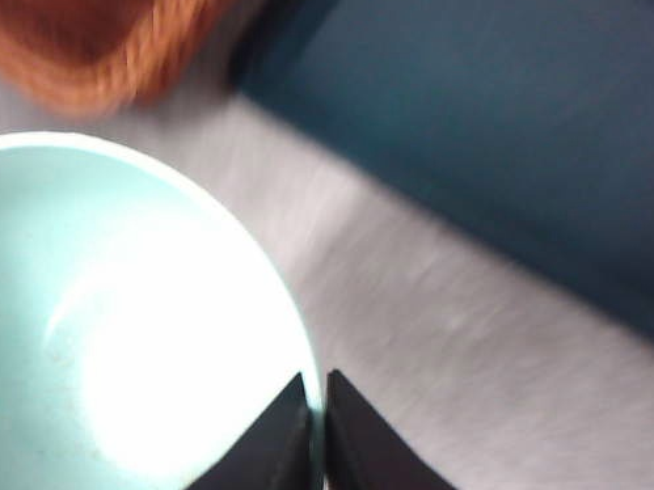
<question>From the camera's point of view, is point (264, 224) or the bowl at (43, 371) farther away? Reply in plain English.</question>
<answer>Of the bowl at (43, 371) and point (264, 224), the more remote from the camera is point (264, 224).</answer>
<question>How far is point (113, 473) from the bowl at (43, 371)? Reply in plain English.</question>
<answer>The distance from point (113, 473) to the bowl at (43, 371) is 3.4cm.</answer>
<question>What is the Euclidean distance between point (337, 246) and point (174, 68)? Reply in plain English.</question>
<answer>Measured in 3D, the distance from point (337, 246) to point (174, 68) is 12.6cm.</answer>
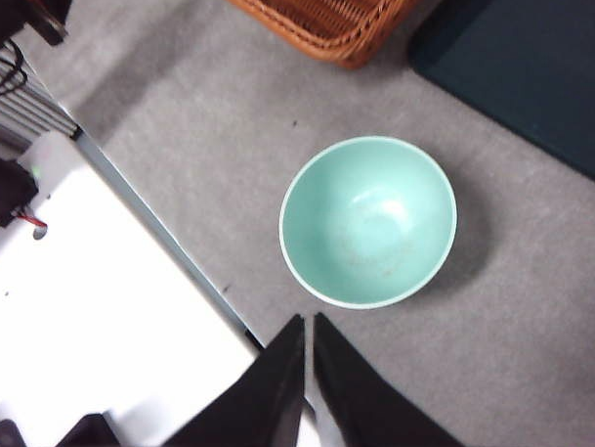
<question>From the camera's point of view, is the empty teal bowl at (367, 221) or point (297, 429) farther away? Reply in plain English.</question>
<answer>Of point (297, 429) and the empty teal bowl at (367, 221), the more remote from the camera is the empty teal bowl at (367, 221).</answer>
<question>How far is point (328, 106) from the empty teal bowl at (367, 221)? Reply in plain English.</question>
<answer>The distance from point (328, 106) to the empty teal bowl at (367, 221) is 11.7cm.</answer>
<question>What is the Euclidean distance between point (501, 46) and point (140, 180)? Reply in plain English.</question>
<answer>Measured in 3D, the distance from point (501, 46) to point (140, 180) is 34.8cm.</answer>
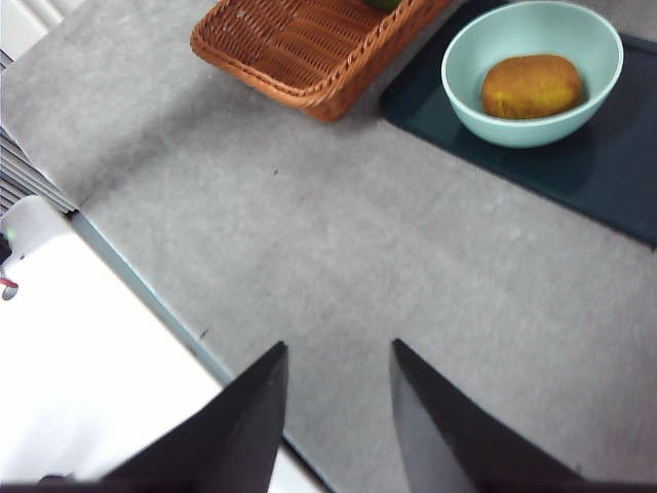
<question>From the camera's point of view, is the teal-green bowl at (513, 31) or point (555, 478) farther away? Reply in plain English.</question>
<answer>Of point (555, 478) and the teal-green bowl at (513, 31), the more remote from the camera is the teal-green bowl at (513, 31).</answer>
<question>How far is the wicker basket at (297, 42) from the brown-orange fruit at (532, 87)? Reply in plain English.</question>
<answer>The distance from the wicker basket at (297, 42) to the brown-orange fruit at (532, 87) is 26.1cm.</answer>
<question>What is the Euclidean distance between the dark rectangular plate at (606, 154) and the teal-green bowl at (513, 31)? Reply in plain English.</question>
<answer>Measured in 3D, the distance from the dark rectangular plate at (606, 154) to the teal-green bowl at (513, 31) is 12.1cm.</answer>
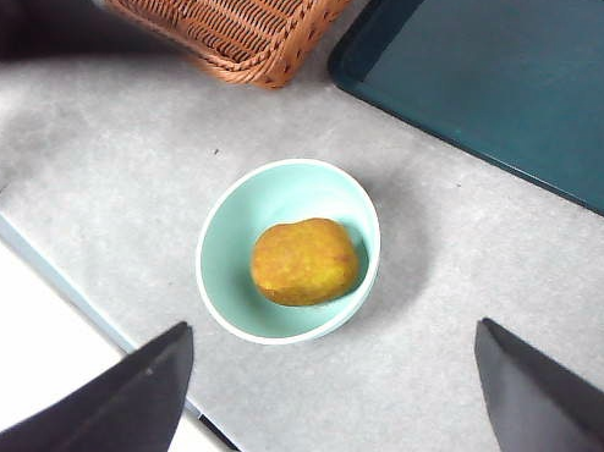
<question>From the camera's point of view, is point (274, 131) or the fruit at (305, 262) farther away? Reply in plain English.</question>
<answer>Of the fruit at (305, 262) and point (274, 131), the more remote from the camera is point (274, 131).</answer>
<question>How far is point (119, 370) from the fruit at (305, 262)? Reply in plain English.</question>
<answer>The distance from point (119, 370) to the fruit at (305, 262) is 24.9cm.</answer>
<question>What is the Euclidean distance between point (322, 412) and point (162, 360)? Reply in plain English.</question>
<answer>Measured in 3D, the distance from point (322, 412) to point (162, 360) is 26.8cm.</answer>
